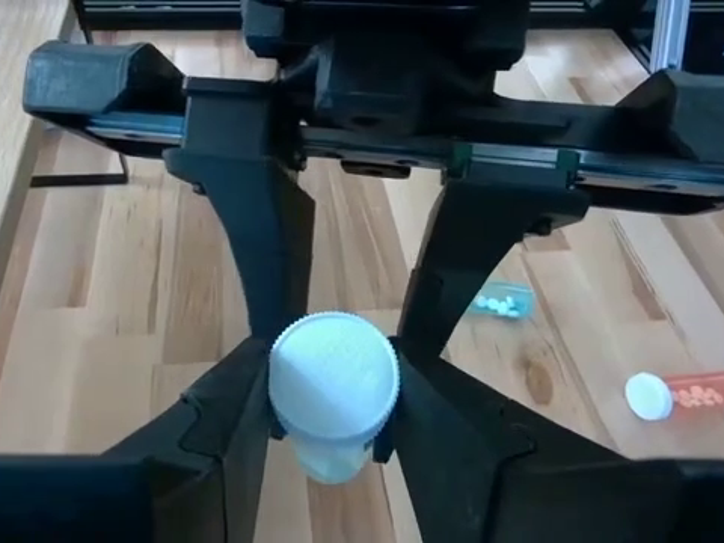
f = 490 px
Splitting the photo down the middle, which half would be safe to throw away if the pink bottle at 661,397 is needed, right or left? left
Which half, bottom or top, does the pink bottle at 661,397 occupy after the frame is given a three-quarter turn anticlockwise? bottom
